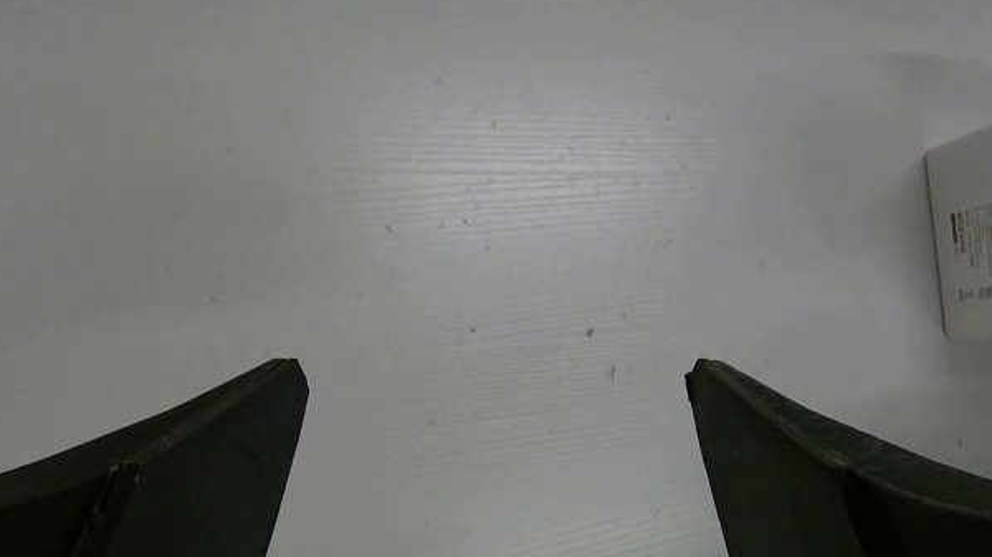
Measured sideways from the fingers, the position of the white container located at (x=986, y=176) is 31.4 cm right.
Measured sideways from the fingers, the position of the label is 31.5 cm right.
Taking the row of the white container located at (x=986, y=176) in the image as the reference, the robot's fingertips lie below it.
